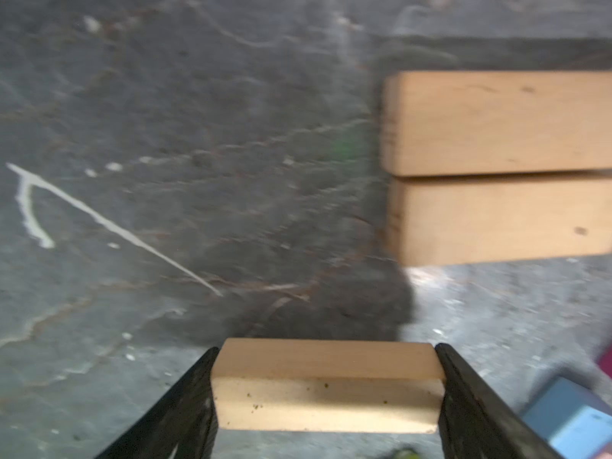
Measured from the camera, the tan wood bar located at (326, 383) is eight centimetres away.
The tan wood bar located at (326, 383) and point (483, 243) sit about six centimetres from each other.
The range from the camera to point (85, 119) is eight centimetres.
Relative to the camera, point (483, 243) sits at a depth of eight centimetres.
